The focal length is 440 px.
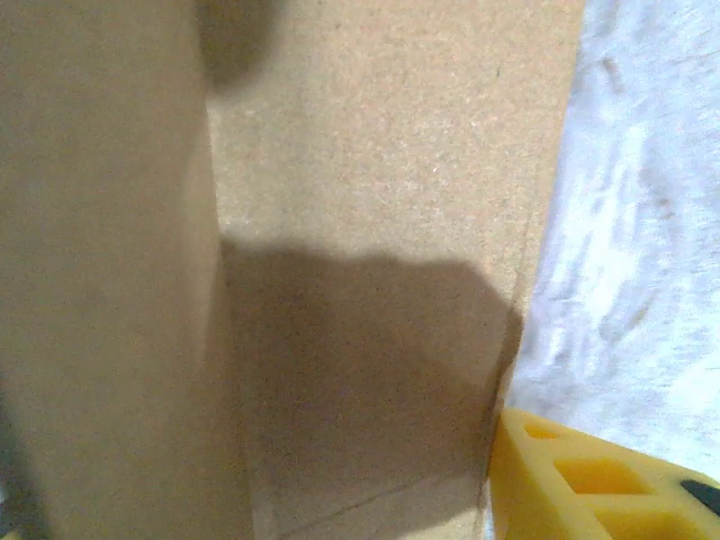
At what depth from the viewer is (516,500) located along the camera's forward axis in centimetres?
6.9

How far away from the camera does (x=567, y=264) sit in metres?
0.274

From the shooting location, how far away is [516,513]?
0.226 feet

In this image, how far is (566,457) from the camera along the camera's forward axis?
0.231 ft

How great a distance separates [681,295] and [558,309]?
0.066 m

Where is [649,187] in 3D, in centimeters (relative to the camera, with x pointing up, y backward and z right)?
(4.6, -24.1, 15.7)

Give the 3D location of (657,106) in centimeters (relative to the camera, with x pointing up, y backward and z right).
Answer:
(8.8, -23.5, 15.7)

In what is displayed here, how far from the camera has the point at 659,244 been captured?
24.0 centimetres

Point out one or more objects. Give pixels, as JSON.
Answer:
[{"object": "paper box", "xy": [383, 169]}]

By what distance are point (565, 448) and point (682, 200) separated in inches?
8.62

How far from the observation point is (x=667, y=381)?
0.244 m

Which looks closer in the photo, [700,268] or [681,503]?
[681,503]

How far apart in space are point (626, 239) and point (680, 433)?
112 millimetres

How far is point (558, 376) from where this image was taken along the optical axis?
0.284m

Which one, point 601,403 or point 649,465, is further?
point 601,403

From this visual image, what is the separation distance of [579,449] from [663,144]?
0.226 meters

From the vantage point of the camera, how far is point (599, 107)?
9.97 inches

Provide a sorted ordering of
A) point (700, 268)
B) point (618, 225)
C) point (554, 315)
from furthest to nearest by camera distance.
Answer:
point (554, 315) → point (618, 225) → point (700, 268)
